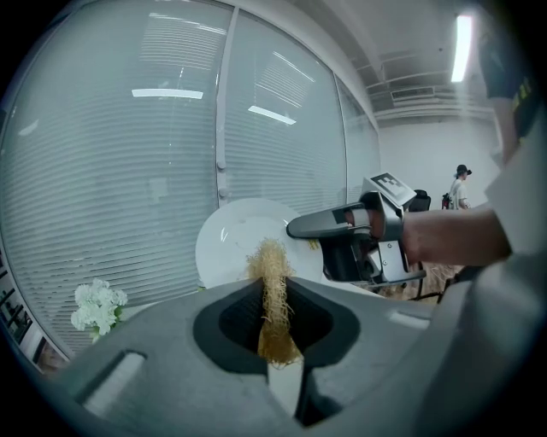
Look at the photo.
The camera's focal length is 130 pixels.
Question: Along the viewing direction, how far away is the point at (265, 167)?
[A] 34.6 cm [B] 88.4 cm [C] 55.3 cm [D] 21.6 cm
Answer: C

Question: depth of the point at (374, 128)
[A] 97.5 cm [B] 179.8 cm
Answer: B

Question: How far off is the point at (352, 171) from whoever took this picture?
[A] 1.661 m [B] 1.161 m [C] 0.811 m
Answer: B

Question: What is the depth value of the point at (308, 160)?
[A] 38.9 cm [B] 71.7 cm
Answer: B

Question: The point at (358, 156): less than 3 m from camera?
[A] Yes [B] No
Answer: A

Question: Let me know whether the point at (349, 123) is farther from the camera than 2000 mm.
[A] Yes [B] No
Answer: B

